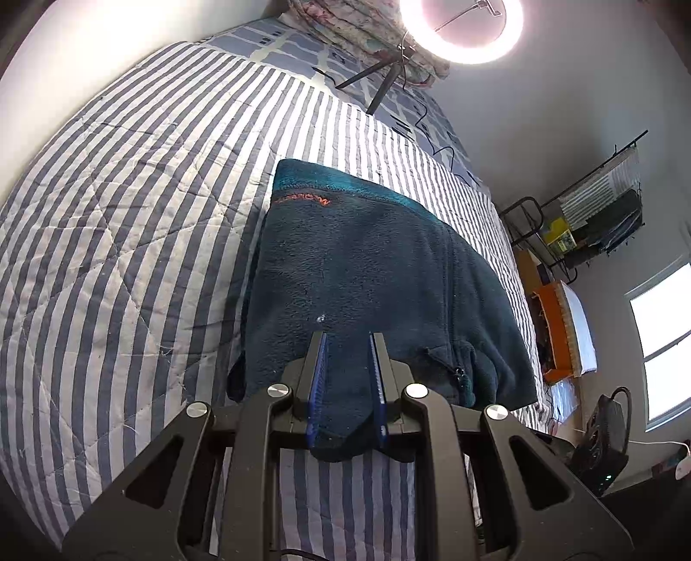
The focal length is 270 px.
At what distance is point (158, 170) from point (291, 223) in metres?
0.155

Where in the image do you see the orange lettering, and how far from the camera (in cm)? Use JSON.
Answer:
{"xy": [302, 196], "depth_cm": 17.7}

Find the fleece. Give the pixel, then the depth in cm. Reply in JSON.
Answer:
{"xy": [367, 281], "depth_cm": 16.8}

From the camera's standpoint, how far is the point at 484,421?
6.0 cm

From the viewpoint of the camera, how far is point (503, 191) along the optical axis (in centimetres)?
197.8

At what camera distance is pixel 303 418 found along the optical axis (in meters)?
0.068

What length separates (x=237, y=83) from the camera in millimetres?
311

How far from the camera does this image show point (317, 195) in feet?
0.596

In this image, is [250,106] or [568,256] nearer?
[250,106]

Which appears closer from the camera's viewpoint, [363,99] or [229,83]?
[229,83]

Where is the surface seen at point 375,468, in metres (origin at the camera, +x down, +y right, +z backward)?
(0.167, 0.023, -0.183)

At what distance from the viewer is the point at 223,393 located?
0.151m

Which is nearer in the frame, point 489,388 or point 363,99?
point 489,388

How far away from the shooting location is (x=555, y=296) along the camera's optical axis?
60.14 inches

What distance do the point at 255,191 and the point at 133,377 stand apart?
19.9 cm

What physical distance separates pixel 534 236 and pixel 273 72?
8.039 feet

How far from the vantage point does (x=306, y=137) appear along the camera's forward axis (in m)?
0.337

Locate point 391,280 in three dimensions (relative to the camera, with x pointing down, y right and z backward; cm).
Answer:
(0.4, 2.9, -17.5)

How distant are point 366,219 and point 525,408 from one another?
17.49 inches
